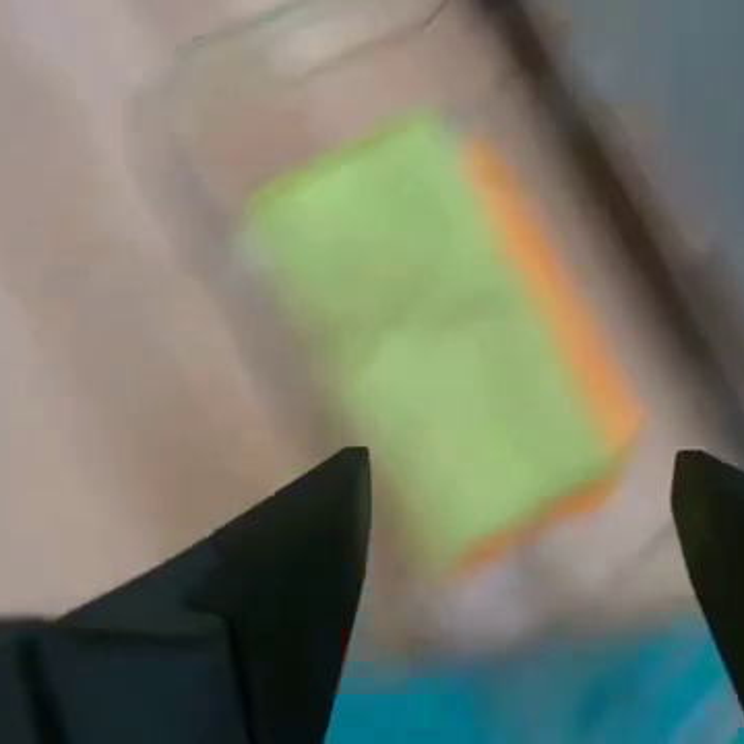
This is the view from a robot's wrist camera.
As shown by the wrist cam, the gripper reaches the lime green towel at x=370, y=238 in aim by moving up.
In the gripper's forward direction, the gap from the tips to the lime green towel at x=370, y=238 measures one hundred forty-four millimetres.
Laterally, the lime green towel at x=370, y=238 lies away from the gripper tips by forty-seven millimetres left.
